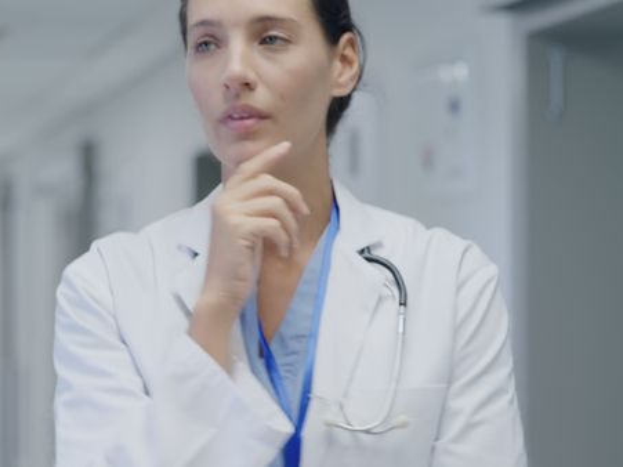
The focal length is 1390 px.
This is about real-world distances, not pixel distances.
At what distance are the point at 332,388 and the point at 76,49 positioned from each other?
5526 mm

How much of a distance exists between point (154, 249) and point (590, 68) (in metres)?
2.50

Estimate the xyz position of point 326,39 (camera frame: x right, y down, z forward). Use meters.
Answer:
(0.01, -0.19, 1.33)

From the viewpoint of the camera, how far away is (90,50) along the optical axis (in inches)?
261

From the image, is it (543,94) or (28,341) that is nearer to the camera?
(543,94)

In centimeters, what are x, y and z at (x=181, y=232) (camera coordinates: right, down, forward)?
(-13, 0, 136)

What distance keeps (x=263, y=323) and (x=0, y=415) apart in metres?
10.0

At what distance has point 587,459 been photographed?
367 cm

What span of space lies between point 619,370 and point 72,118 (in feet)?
19.5

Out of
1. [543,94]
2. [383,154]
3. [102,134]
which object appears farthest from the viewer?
[102,134]

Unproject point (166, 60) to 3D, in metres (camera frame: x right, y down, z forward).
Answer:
(-0.71, -0.85, 6.77)

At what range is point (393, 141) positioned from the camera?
13.8ft

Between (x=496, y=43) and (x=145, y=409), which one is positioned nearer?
(x=145, y=409)

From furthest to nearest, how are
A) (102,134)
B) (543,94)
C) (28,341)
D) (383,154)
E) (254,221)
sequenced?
(28,341) > (102,134) > (383,154) > (543,94) > (254,221)

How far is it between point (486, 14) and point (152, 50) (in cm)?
316

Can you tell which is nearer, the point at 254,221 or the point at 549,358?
the point at 254,221

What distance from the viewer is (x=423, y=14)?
4.02 metres

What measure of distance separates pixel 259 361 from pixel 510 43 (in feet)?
8.00

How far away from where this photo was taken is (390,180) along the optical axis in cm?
422

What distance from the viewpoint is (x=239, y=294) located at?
121 cm

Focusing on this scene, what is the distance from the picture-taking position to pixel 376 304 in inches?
52.4

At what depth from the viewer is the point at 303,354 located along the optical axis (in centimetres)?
131

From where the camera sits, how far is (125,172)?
766cm
